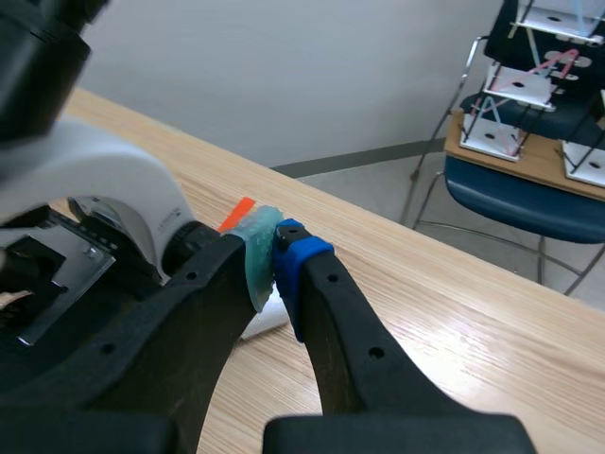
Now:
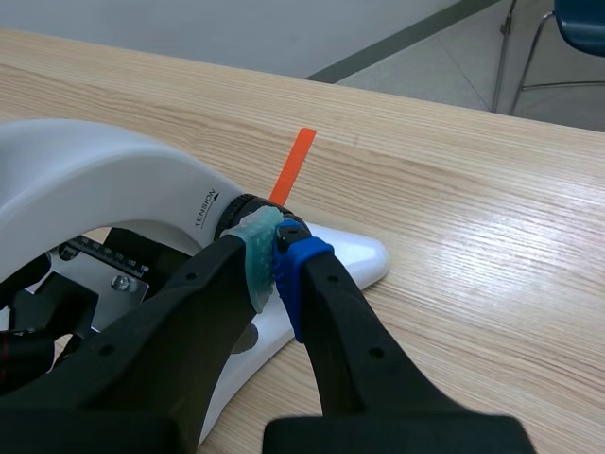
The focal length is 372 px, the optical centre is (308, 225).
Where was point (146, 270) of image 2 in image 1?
[115, 248]
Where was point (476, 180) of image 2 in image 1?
[369, 262]
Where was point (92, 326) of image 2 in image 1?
[52, 280]
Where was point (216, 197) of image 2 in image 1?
[178, 214]
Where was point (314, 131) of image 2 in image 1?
[253, 201]
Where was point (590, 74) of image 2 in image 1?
[469, 225]
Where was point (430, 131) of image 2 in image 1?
[342, 221]
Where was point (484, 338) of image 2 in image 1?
hidden
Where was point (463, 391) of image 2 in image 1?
hidden
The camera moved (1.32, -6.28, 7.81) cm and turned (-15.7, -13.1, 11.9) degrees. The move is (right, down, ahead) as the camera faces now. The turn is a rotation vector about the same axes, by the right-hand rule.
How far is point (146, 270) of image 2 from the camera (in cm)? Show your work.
Match in image 1: (115, 248)
Lens distortion: small
With the camera's turn undone = (115, 248) rotated by (15.7, 13.1, -11.9) degrees = (210, 176)
Disparity in y = 176 − 270 = -94 px
Pixels from centre = 176 − 225 = -49 px
Depth = (focal length × move down − pixels from centre × move ahead) / disparity = (372 × (-6.28) − (-49) × 7.81) / (-94) = (-2336.16 − (-382.69)) / (-94) = -1953.47 / (-94) = 20.8 cm
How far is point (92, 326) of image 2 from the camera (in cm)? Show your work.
Match in image 1: (52, 280)
Lens distortion: small
With the camera's turn undone = (52, 280) rotated by (15.7, 13.1, -11.9) degrees = (169, 214)
Disparity in y = 214 − 326 = -112 px
Pixels from centre = 214 − 225 = -11 px
Depth = (focal length × move down − pixels from centre × move ahead) / disparity = (372 × (-6.28) − (-11) × 7.81) / (-112) = (-2336.16 − (-85.91)) / (-112) = -2250.25 / (-112) = 20.1 cm
